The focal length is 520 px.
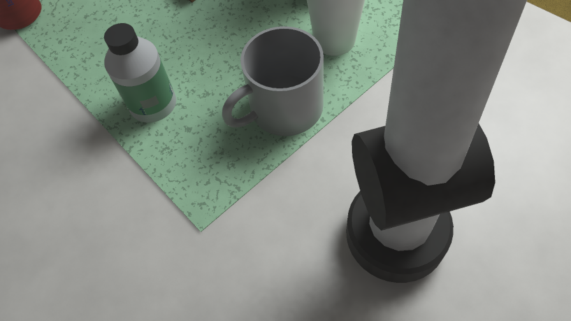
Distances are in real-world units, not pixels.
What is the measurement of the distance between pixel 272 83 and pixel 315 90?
9.2cm

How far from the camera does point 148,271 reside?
0.507 meters

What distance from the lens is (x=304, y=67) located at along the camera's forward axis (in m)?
0.580

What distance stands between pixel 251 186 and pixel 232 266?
87 mm

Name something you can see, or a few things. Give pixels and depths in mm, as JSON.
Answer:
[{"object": "mug", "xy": [280, 69], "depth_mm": 594}, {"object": "bottle", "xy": [138, 74], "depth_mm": 520}]

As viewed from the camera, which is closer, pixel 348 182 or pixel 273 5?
pixel 348 182

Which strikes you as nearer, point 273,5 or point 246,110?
point 246,110

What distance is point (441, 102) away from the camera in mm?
279

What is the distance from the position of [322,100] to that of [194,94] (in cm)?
15.2

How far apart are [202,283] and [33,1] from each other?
434 mm

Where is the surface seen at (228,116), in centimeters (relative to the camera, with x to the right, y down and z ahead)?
(-5.8, -4.4, 52.5)

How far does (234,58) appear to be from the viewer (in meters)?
0.627

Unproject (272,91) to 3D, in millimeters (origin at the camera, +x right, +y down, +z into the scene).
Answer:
(-13, -67, 500)

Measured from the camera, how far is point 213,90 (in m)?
0.606

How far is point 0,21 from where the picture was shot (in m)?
0.656

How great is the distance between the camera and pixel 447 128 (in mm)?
297

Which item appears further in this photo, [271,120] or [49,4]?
[49,4]

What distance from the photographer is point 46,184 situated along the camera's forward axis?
22.09 inches
